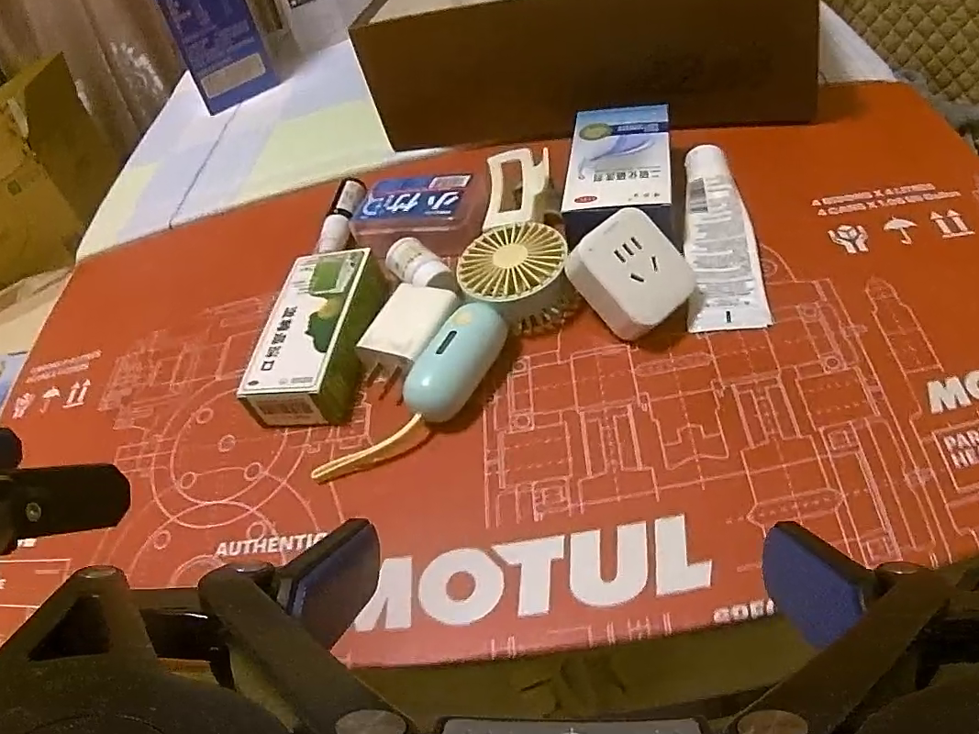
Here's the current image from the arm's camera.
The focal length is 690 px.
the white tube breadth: 4cm
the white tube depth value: 39cm
